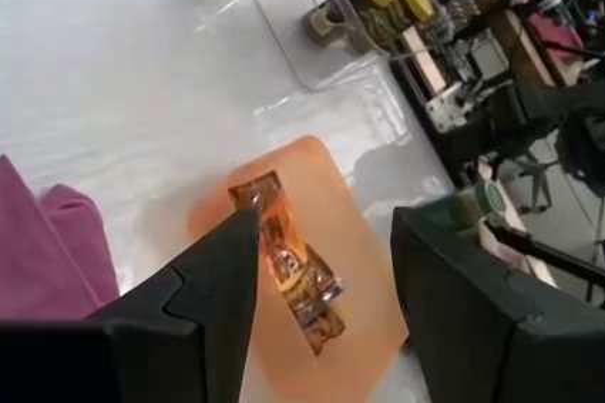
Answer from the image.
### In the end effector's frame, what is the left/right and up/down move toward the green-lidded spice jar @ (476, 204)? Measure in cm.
19.6 cm right, 17.3 cm down

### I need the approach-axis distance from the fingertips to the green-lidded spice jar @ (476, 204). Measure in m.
around 0.361 m

